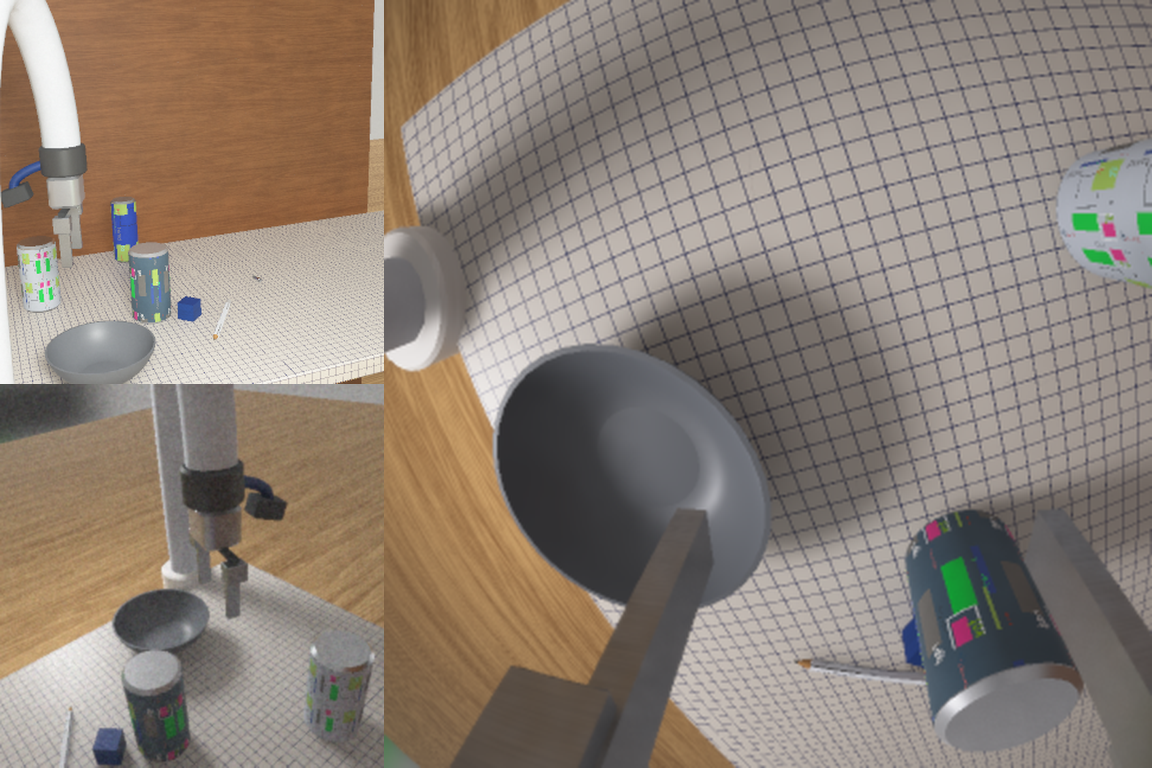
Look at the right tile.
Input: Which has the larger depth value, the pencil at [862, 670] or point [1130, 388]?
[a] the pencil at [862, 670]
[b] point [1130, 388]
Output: a
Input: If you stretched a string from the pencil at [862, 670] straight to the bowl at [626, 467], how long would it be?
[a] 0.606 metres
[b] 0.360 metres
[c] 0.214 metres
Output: c
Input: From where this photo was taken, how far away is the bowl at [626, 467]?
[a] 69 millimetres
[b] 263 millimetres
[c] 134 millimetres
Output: b
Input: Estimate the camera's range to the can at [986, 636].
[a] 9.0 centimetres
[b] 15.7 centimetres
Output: b
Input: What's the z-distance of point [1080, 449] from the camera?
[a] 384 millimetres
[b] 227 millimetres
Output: b
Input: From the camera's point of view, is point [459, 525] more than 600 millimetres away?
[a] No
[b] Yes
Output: b
